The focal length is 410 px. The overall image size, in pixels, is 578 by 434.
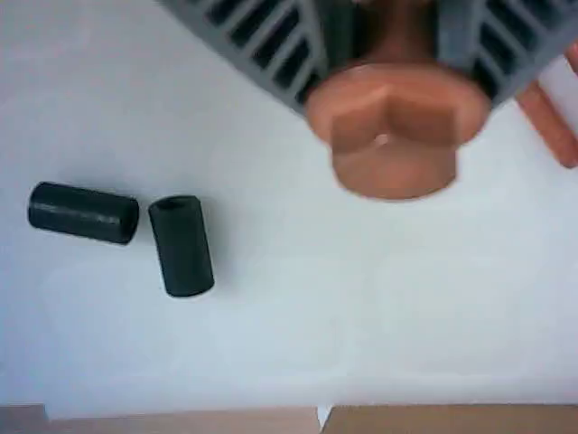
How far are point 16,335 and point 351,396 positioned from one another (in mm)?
195

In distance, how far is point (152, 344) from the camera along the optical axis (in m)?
0.239

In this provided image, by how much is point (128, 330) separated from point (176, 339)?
0.091ft

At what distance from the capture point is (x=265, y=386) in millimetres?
244

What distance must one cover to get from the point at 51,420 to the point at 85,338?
0.043 metres

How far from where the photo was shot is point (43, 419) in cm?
21.2

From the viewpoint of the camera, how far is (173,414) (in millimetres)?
228

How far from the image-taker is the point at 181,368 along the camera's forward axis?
237mm

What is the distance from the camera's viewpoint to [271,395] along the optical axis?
0.798ft

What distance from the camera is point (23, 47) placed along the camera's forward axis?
0.897ft

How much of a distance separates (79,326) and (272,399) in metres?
0.118

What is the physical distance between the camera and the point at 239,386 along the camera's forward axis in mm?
241

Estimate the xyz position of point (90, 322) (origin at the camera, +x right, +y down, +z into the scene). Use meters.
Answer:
(-0.107, 0.063, 0.235)

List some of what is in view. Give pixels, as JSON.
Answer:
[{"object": "orange bolt", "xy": [390, 136]}]

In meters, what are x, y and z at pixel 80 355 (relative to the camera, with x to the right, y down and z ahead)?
(-0.110, 0.079, 0.228)
